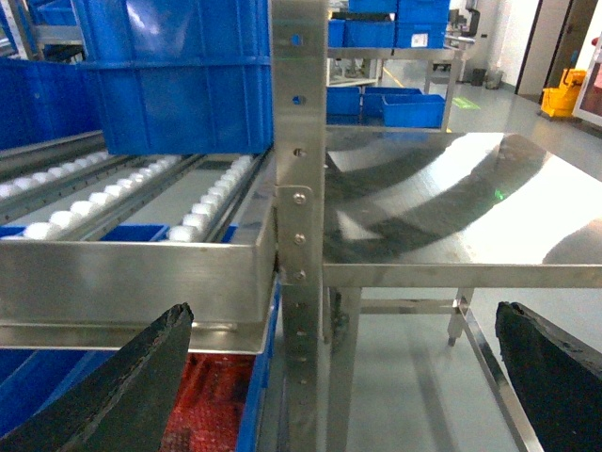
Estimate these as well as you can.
How much approach distance remains between the fingertips and the rack post seen at (299, 188)? I need it in m. Round it. Digits only.
Answer:
0.27
Tell me which way, left or right, the TCP should go for the rack post seen at (299, 188).
Answer:
left
